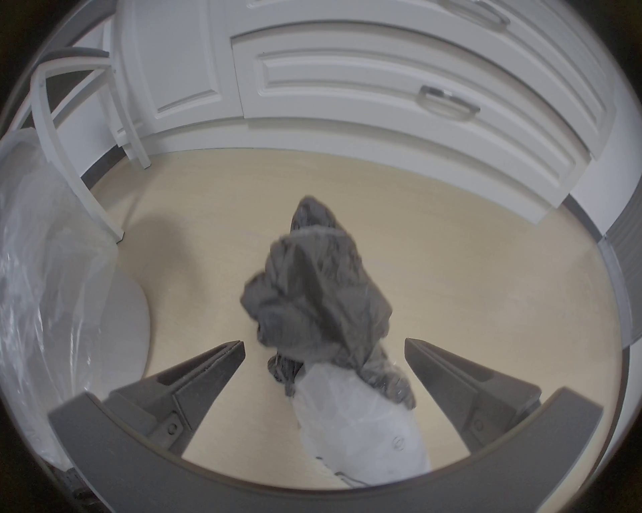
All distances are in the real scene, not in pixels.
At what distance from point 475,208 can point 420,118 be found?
8.45 inches

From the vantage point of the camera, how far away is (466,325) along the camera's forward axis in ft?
0.521

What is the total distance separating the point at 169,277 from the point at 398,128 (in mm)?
444

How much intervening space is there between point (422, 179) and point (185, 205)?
478mm

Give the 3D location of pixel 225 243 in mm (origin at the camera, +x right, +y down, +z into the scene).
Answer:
(-130, -18, 219)

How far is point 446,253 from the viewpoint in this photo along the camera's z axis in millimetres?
216

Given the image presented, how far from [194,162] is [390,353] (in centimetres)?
57.8

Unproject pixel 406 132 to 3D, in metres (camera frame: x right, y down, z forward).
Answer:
(0.158, -0.232, 0.260)

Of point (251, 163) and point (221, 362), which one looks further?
point (251, 163)

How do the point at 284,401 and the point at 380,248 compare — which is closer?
the point at 284,401

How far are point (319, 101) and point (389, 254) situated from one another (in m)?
0.303

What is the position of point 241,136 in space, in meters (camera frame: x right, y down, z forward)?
(-0.199, -0.303, 0.357)

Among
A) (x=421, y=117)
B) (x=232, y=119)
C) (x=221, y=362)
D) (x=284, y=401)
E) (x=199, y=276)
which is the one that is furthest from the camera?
(x=232, y=119)

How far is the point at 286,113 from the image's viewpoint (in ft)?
0.939

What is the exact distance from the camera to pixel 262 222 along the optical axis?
23.8cm

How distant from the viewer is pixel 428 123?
23.1cm

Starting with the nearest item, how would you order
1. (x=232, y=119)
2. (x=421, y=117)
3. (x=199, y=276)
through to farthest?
(x=199, y=276) → (x=421, y=117) → (x=232, y=119)

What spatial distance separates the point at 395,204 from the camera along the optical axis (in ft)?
0.878

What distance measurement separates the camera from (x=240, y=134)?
35.5 cm

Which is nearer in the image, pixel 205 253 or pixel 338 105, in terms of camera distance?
pixel 205 253

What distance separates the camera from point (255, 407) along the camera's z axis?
118mm

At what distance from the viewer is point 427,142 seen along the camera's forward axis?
0.264 m

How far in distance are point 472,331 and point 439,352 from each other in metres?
0.158
